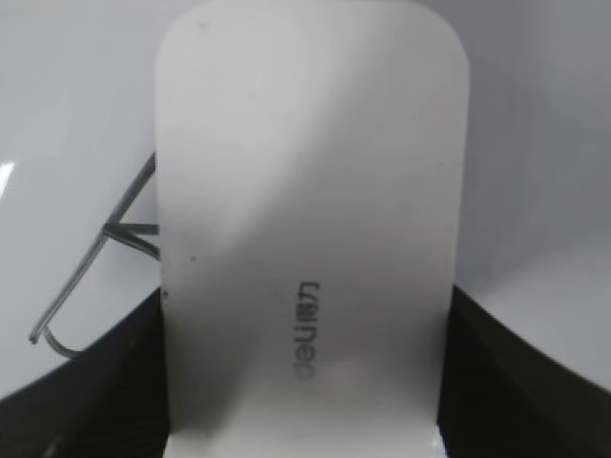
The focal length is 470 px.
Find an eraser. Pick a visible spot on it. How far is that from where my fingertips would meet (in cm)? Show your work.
Where the fingertips would meet: at (303, 309), depth: about 12.1 cm
Eraser: at (310, 218), depth: about 9.6 cm
Ahead = object depth - fingertip depth = 9.6 - 12.1 = -2.5 cm
Right of the fingertips: about 0.2 cm
Down from the fingertips: about -2.4 cm
Total distance = sqrt(ahead^2 + right^2 + down^2) = sqrt((-2.5)^2 + 0.2^2 + (-2.4)^2) = 3.5 cm
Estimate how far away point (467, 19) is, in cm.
12.3
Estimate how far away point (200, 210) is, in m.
0.096
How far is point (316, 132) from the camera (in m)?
0.094
